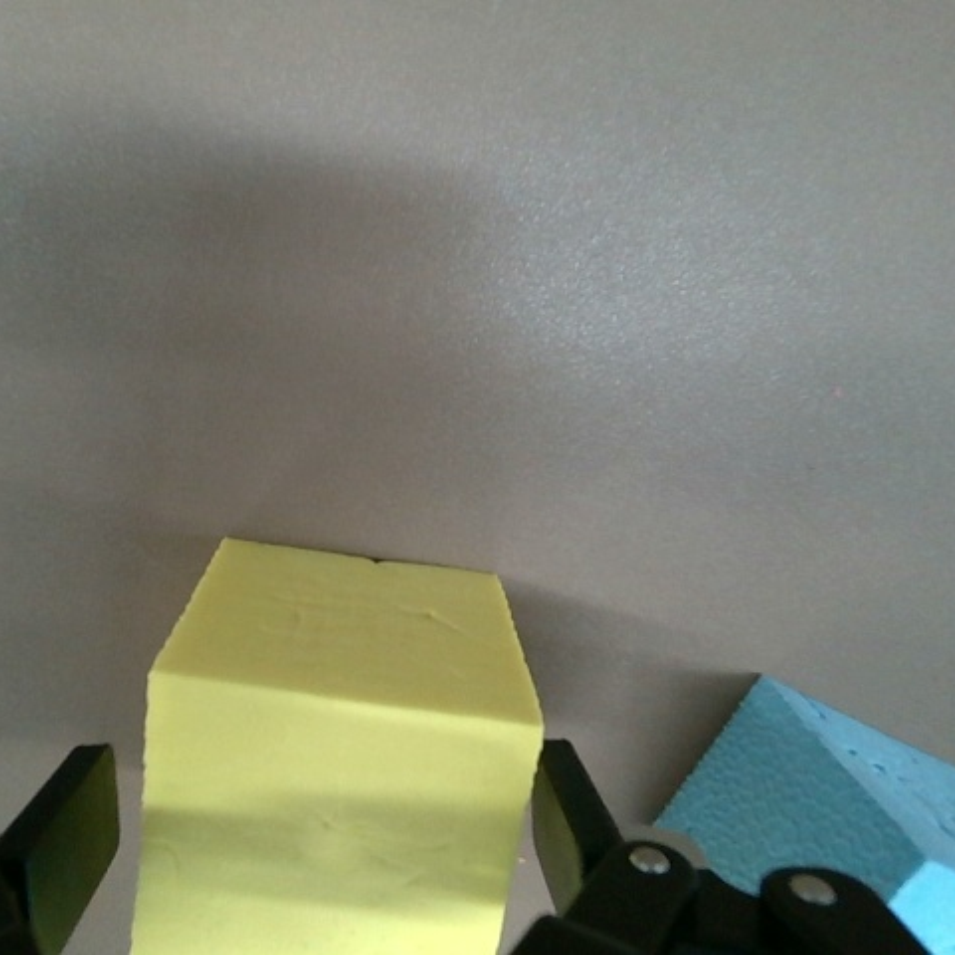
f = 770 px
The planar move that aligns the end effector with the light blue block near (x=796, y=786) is 9.6 centimetres right and 0.1 centimetres down.
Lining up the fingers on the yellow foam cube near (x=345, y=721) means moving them 0.6 centimetres right and 2.9 centimetres up.
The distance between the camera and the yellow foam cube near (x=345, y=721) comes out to 11.7 centimetres.
